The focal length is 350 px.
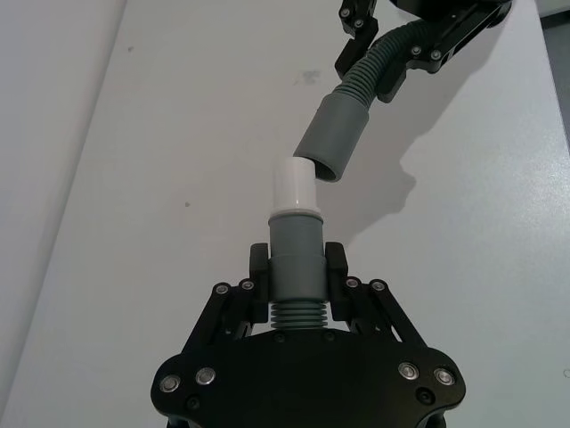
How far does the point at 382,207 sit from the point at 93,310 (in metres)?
0.247

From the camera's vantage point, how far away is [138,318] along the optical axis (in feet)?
0.913

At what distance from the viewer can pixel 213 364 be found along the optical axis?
0.102 m

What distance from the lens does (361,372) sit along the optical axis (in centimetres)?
9.9

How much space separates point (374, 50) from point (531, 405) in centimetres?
20.5

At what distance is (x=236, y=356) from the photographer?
0.105 metres

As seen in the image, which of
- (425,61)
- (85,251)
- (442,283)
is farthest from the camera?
(85,251)

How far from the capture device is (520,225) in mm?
232

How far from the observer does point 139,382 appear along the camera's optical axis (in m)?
0.259

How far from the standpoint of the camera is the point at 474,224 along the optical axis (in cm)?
23.9

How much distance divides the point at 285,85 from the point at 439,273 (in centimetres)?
21.8

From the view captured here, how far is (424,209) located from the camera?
9.87 inches

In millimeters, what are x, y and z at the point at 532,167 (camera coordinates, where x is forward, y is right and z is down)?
(243, 174, -34)

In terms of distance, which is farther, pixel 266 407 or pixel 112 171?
pixel 112 171

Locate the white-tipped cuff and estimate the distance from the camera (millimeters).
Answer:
(294, 191), 152 millimeters

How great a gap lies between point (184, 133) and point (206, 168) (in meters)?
0.051

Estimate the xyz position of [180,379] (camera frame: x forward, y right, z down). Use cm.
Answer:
(9.7, -2.9, 4.6)

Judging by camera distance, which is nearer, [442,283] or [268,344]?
[268,344]
